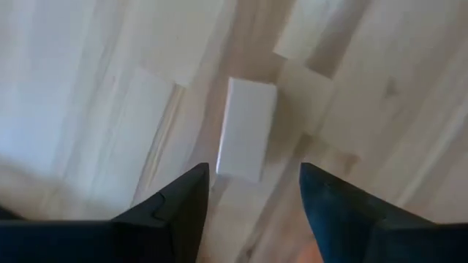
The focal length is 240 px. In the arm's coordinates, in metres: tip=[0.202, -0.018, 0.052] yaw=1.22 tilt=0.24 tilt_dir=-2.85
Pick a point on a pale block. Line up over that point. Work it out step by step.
Pale block: pixel (247, 139)
Where the gripper would land: (261, 153)
Gap right in the picture: about -0.009 m
Gap up in the picture: about 0.008 m
Picture right, in the arm's axes = (cos(yaw), sin(yaw)) = (cos(1.22), sin(1.22)) = (0.344, 0.939)
Picture up, in the arm's axes = (-sin(yaw), cos(yaw)) = (-0.939, 0.344)
Move = gap right * picture right + gap up * picture up = -0.009 * (0.344, 0.939) + 0.008 * (-0.939, 0.344) = (-0.011, -0.006) m
Target = tip + move = (0.202, -0.018) + (-0.011, -0.006) = (0.191, -0.024) m
Distance to move = sqrt((-0.011)^2 + (-0.006)^2) = 0.013 m
Already lined up (within 0.02 m)? 0.013 < 0.02, so yes
